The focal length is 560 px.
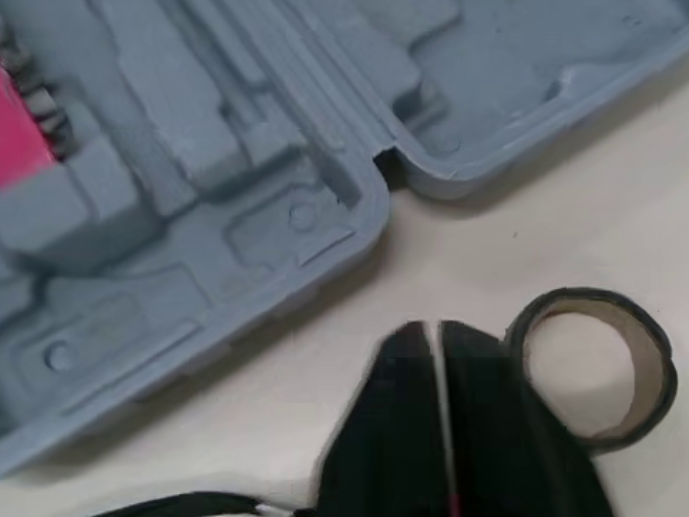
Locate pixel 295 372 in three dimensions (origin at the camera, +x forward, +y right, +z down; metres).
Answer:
(0.135, -0.012, 0.028)

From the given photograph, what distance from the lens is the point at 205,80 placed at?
0.15 meters

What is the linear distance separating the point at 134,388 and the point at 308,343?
0.132 feet

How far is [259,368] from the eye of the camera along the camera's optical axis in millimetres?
136

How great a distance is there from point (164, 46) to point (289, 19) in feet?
0.12

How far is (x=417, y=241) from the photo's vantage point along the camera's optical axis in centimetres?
14.6

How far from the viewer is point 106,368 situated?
12.5cm

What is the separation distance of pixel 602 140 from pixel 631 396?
7.2 cm

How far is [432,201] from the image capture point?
15.2cm

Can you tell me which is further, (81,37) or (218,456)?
(81,37)

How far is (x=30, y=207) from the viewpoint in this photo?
0.14 meters

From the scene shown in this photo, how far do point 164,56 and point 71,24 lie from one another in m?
0.03

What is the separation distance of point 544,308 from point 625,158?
5.4cm

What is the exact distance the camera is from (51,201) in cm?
14.0

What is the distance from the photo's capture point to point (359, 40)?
0.16m

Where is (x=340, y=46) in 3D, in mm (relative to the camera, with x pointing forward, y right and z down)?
(155, -1, -58)

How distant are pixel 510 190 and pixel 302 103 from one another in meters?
0.06

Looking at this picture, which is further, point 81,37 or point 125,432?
point 81,37

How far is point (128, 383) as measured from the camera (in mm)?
123

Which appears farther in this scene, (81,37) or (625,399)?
(81,37)

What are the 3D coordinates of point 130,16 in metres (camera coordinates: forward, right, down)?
(0.166, -0.061, -0.069)
